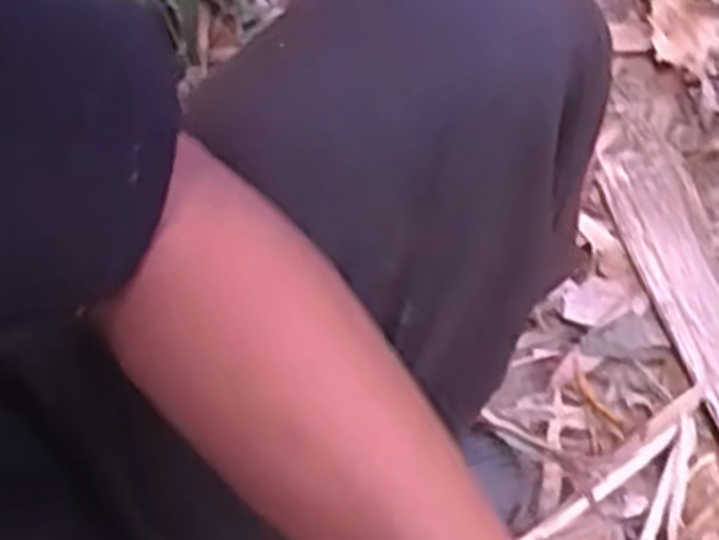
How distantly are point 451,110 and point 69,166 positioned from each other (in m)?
0.145

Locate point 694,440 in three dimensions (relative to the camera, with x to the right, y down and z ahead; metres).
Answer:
(0.237, 0.120, 0.773)

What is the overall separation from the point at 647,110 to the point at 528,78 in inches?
21.86

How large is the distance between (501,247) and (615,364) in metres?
0.432

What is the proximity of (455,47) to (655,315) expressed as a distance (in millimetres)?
504

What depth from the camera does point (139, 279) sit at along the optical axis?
1.073 feet

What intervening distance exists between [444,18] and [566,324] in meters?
0.478

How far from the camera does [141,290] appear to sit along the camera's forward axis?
1.080 ft

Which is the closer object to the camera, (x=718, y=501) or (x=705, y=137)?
(x=718, y=501)

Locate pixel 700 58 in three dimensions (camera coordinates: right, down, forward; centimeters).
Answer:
(27.6, -17.2, 86.8)

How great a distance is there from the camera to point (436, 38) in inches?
14.75

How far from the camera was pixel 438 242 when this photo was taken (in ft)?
1.329

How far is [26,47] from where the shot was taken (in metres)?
0.278

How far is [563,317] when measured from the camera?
2.683 ft

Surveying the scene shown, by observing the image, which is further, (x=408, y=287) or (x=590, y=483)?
(x=590, y=483)

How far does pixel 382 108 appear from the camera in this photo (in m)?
0.385

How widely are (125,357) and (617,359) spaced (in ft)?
1.771

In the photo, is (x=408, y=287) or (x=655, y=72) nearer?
(x=408, y=287)

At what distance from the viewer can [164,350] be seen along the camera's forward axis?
33.7cm

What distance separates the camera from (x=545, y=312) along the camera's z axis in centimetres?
82.8

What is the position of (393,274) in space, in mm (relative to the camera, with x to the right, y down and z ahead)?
(13, 2, 410)

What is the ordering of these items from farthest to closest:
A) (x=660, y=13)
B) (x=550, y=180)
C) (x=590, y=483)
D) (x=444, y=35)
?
(x=660, y=13), (x=590, y=483), (x=550, y=180), (x=444, y=35)

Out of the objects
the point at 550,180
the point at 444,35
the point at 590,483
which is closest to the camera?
the point at 444,35
